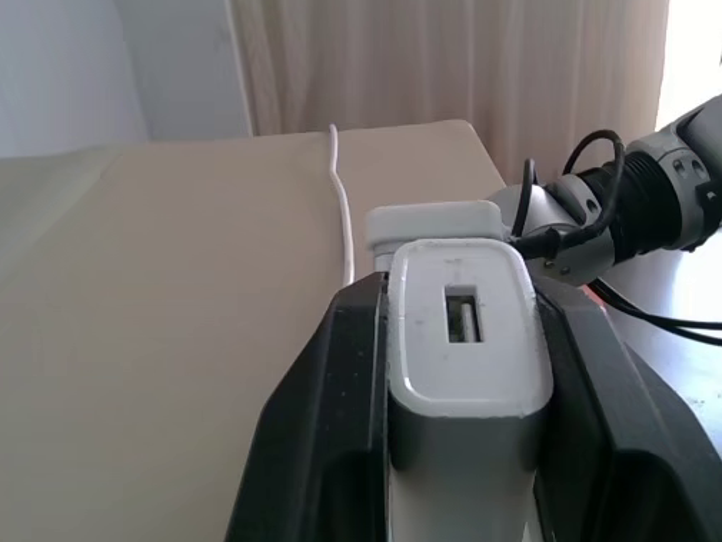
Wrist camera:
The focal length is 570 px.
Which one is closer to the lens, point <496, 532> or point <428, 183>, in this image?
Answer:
Going with point <496, 532>.
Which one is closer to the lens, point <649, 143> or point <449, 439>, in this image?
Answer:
Going with point <449, 439>.
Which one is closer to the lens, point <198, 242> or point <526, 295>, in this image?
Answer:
Going with point <526, 295>.
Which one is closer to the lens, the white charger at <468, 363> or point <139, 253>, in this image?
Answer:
Going with the white charger at <468, 363>.
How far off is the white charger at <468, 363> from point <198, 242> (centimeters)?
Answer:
Just about 41.4cm.
